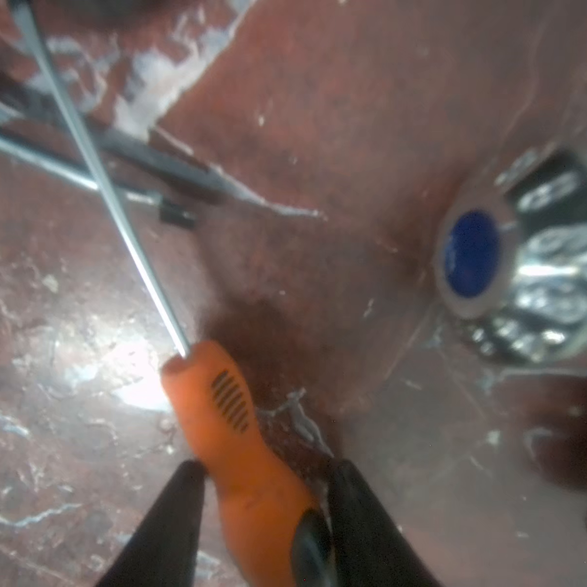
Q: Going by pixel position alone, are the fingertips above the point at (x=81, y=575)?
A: Yes.
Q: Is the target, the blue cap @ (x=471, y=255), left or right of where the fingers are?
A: Right.
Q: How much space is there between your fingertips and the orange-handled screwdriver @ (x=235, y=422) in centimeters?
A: About 2.7 centimeters.
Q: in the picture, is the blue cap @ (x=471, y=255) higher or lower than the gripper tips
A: Higher.
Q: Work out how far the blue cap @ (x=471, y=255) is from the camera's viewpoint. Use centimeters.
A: About 6.1 centimeters.
